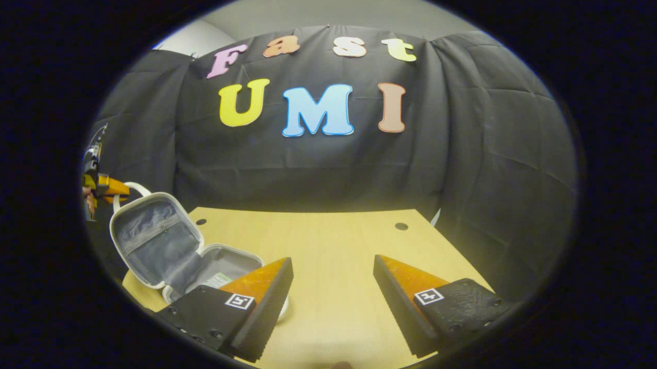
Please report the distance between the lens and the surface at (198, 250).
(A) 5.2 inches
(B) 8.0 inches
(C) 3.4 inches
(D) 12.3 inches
(D)
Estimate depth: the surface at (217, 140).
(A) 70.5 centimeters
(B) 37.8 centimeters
(A)
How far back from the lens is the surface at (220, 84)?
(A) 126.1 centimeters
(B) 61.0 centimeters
(B)
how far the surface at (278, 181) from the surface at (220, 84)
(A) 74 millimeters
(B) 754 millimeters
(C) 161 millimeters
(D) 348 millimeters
(B)
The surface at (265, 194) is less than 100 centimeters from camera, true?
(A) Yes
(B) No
(A)
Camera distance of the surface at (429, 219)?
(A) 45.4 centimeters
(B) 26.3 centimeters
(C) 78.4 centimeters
(C)
